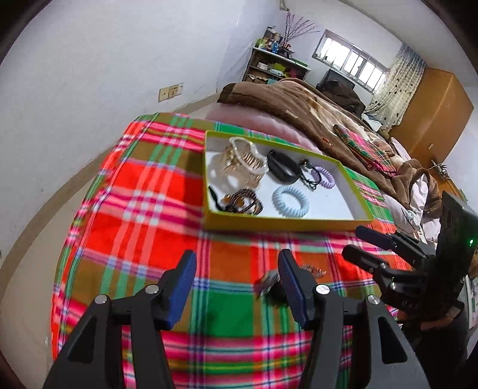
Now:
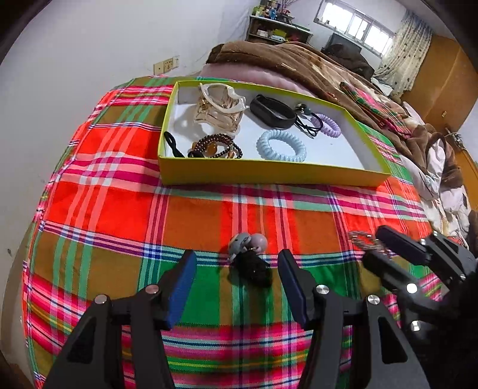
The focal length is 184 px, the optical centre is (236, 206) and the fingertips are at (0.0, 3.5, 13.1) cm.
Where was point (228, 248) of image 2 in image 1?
[261, 283]
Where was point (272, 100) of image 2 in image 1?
[282, 156]
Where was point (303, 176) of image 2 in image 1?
[307, 227]
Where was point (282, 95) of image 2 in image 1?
[290, 150]
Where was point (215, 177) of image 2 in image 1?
[246, 227]
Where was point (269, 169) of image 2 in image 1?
[284, 223]
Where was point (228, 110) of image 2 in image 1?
[255, 171]
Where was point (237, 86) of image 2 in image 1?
[255, 141]
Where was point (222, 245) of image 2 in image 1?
[253, 279]
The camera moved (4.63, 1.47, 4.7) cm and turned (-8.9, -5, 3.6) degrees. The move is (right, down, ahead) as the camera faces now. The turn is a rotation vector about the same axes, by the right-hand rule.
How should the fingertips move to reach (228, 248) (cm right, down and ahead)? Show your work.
Match in image 1: (261, 283)
Lens distortion: small
With the camera's turn undone = (261, 283) rotated by (8.9, 5, -3.6) degrees = (280, 250)
Parallax in x = 280 - 228 = 52 px
Pixels from centre = 280 - 236 = 44 px
Depth = (focal length · move right - pixels from centre · move ahead) / parallax = (184 · 4.63 - 44 · 4.7) / 52 = (851.92 - 206.8) / 52 = 645.12 / 52 = 12.4 cm
Right of the camera = (x - centre x) · depth / focal length = (228 - 236) · 12.4 / 184 = -0.5 cm
Down from the camera = (y - centre y) · depth / focal length = (248 - 206) · 12.4 / 184 = 2.8 cm
From the fingertips = (right, down, depth) - fingertips = (-0.5, 2.8, 12.4) - (0.0, 3.5, 13.1) = (-0.5, -0.7, -0.7) cm
Between the fingers? yes
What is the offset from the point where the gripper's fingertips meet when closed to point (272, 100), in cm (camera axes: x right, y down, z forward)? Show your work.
Match in image 1: (282, 156)
Lens distortion: too large to triangulate
Estimated depth ≈ 22.9 cm
Right of the camera ≈ 5.3 cm
Down from the camera ≈ -15.0 cm
From the fingertips = (right, down, depth) - fingertips = (5.3, -15.0, 22.9) - (0.0, 3.5, 13.1) = (5.3, -18.5, 9.8) cm
Between the fingers? no
